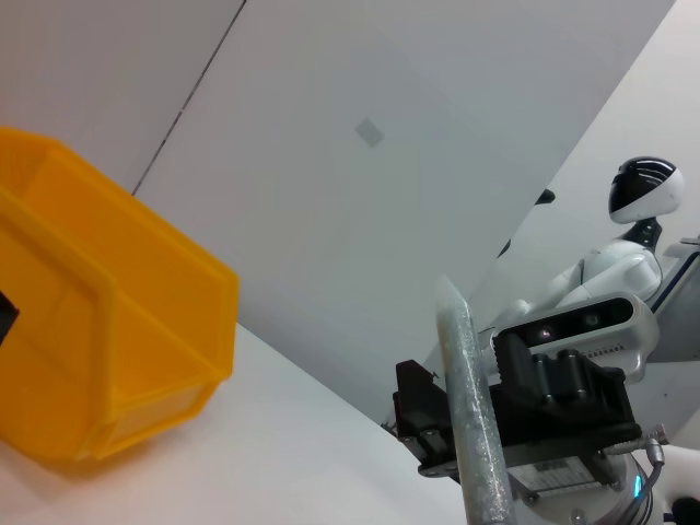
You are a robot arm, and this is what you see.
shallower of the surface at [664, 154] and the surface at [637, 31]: The surface at [637, 31].
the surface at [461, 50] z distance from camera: 74 cm.
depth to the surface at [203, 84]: 77 cm.
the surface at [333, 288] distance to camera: 80 cm.
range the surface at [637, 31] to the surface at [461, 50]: 19 cm.
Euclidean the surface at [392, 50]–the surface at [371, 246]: 22 cm.
